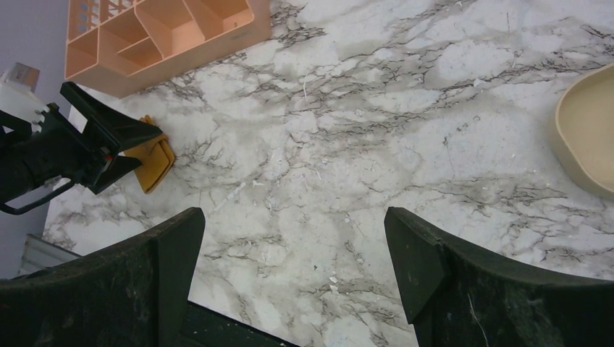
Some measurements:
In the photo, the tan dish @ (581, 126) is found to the right of the gripper.
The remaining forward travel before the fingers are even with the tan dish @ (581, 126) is 12.1 cm.
